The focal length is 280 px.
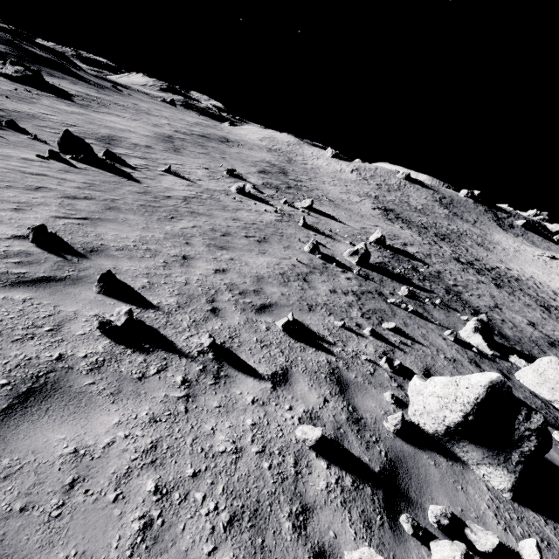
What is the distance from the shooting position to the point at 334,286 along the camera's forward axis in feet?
34.5

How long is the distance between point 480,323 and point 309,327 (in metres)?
8.17

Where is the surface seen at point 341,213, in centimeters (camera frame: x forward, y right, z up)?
(3034, 678, 716)

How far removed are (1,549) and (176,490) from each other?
43.3 inches

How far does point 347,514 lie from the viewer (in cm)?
276

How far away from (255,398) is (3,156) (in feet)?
49.0

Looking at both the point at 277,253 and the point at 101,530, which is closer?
the point at 101,530

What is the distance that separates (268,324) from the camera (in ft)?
19.4

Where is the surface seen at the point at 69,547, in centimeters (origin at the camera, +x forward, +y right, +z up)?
(189, -142, -181)

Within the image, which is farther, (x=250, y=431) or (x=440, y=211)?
(x=440, y=211)

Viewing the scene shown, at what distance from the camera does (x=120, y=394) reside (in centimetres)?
311

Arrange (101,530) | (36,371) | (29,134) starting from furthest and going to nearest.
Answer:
(29,134) > (36,371) > (101,530)

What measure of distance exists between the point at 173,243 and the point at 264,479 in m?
7.20

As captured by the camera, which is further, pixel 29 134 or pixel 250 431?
pixel 29 134

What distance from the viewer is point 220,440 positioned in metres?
3.02

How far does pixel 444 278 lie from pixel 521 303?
737cm

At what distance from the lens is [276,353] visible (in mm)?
4988

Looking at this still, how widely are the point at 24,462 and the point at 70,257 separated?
4.41m

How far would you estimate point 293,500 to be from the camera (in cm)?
270

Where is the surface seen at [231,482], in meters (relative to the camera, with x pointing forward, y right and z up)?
(2.66, -0.45, -1.93)

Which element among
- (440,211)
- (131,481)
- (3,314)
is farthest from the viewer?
(440,211)

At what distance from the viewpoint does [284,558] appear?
2254 mm

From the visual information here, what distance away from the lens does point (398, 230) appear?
34.4m
